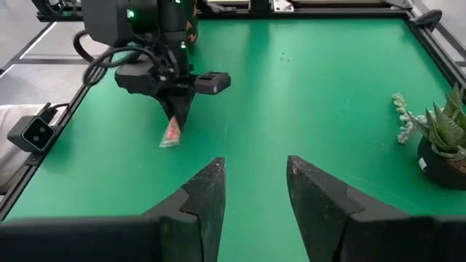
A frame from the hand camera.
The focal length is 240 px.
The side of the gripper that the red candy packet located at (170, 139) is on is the left.
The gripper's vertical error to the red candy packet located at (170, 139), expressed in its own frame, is 9.5 cm down.
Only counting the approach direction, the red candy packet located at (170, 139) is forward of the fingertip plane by 26.4 cm.
